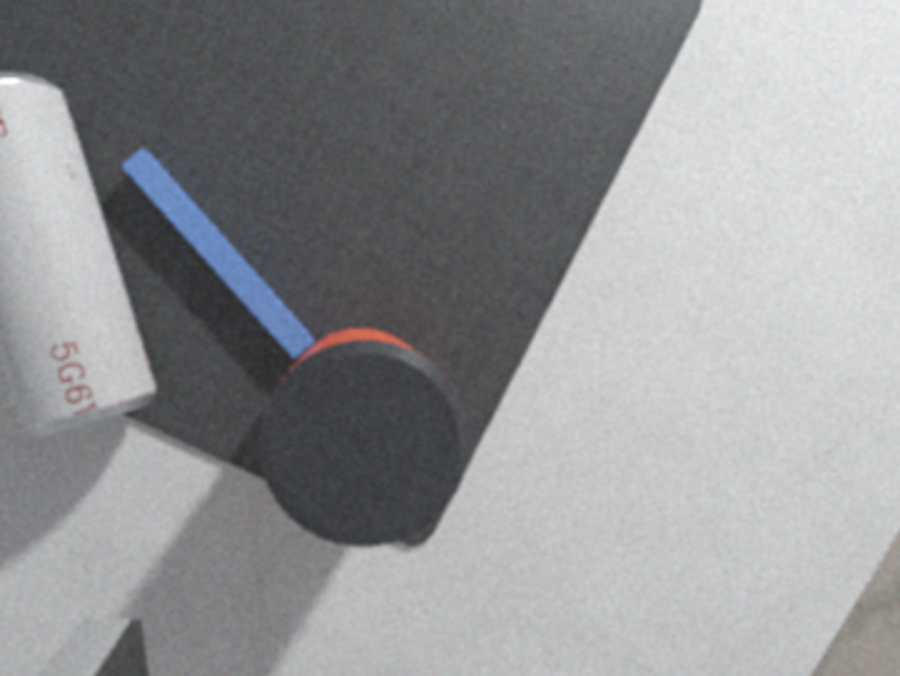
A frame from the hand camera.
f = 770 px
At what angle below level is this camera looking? approximately 82 degrees
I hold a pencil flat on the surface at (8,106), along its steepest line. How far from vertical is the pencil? approximately 59 degrees
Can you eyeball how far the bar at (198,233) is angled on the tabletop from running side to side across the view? approximately 50 degrees
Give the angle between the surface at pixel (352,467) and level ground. approximately 0 degrees
